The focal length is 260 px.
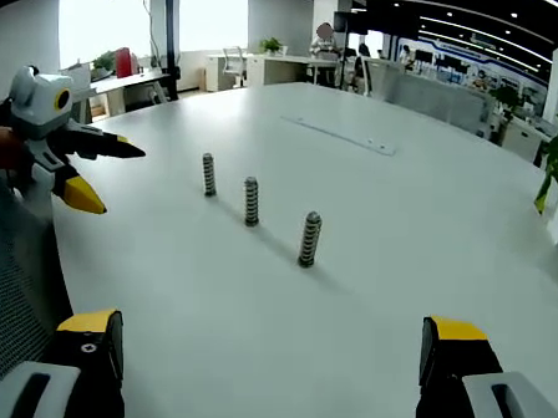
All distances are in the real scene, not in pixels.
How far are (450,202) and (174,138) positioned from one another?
0.550 metres

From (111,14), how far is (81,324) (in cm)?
463.2

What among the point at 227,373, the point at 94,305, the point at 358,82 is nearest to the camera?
the point at 227,373

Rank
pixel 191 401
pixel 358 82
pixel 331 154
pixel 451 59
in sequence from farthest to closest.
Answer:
pixel 451 59
pixel 358 82
pixel 331 154
pixel 191 401

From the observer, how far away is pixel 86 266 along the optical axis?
22.3 cm

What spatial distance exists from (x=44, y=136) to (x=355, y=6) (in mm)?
6059

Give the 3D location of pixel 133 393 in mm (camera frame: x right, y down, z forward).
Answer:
(-102, 137, 135)

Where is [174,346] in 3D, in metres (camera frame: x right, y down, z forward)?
(-0.080, 0.110, 0.176)

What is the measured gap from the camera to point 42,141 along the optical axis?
0.175m

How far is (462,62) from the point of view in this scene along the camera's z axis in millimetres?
3822

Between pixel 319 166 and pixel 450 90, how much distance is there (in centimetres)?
84.3

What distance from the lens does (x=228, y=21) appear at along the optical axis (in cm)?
389.8

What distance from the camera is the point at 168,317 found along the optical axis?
0.197m

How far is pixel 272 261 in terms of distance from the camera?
0.857ft

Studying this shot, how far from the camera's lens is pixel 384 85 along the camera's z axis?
1.047 metres

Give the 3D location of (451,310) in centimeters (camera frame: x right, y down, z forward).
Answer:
(17.3, 10.4, 20.9)

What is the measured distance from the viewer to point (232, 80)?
4.117m

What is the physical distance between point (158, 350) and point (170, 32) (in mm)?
1131

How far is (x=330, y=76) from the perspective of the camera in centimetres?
360.3

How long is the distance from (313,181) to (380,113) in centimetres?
58.0

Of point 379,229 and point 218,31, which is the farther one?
point 218,31

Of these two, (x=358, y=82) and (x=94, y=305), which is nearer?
(x=94, y=305)

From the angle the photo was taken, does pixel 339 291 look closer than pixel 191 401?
No
